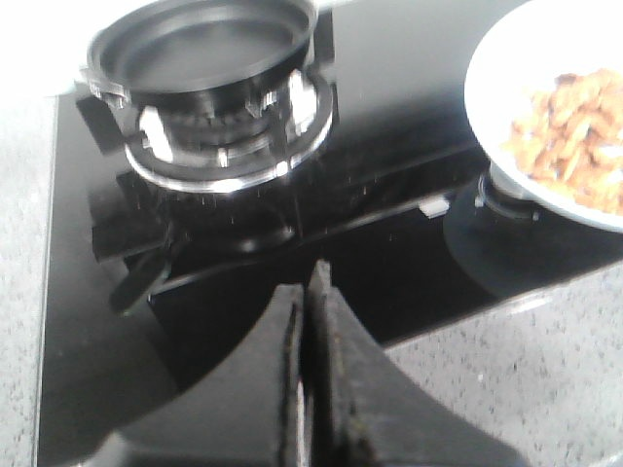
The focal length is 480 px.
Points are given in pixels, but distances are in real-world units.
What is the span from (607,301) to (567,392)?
0.206 feet

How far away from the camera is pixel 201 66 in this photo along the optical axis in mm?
368

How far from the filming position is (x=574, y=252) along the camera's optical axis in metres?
0.289

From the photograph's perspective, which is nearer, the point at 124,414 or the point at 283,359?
the point at 283,359

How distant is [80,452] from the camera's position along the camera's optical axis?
0.238 meters

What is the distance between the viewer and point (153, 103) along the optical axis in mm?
304

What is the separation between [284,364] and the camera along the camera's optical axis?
0.262ft

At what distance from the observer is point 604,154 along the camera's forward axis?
26.8cm

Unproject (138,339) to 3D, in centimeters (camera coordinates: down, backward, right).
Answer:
(7.4, -27.8, -10.0)

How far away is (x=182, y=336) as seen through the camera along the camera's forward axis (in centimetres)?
27.6

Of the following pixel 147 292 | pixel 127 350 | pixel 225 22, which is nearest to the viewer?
pixel 127 350

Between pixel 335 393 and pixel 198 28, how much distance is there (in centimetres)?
39.2

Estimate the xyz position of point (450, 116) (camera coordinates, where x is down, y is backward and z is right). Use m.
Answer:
(-0.078, -0.391, 0.113)

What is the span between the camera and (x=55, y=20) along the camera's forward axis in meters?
0.563

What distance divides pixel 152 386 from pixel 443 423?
0.752 feet

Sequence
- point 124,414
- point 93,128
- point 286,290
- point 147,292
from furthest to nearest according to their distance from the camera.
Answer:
point 93,128, point 147,292, point 124,414, point 286,290

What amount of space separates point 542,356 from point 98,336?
0.809 feet

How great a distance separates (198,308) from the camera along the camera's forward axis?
0.943ft

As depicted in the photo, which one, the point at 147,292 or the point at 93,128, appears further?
the point at 93,128

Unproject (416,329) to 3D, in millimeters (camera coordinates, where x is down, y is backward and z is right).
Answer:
(65, -265, 58)

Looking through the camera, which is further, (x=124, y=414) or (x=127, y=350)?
(x=127, y=350)

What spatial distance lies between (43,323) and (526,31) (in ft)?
1.182

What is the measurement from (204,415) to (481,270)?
9.98 inches
